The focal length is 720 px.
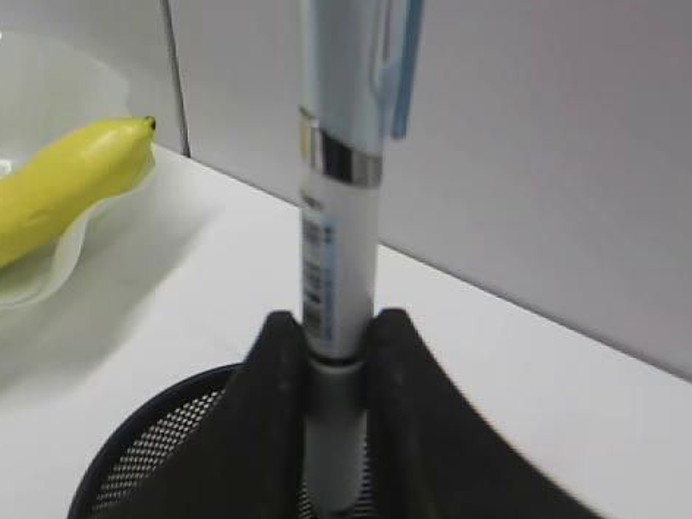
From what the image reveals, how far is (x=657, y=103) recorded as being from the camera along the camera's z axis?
250 millimetres

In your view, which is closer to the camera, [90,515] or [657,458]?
[90,515]

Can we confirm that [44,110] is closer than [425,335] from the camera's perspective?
No

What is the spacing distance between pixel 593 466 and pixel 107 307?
21.5 centimetres

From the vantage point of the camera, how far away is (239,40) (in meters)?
0.34

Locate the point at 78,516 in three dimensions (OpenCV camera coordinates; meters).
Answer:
(-0.061, 0.058, 0.168)

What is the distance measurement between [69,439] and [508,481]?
24.6cm

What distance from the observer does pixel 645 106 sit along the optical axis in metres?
0.25

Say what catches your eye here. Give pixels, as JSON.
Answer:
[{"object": "pen", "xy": [346, 113]}]

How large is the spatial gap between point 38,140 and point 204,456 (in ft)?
1.19

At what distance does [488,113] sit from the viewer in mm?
290

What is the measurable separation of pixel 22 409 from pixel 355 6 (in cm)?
26.2

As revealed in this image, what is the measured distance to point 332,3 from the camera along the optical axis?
7.9 cm

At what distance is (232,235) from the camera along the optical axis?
0.37 metres

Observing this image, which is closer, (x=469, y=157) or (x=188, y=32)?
(x=469, y=157)

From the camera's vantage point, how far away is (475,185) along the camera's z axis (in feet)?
1.04

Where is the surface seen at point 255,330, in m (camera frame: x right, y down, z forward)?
(-0.040, 0.032, 0.325)

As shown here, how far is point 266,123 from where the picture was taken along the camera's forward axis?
36.9 centimetres
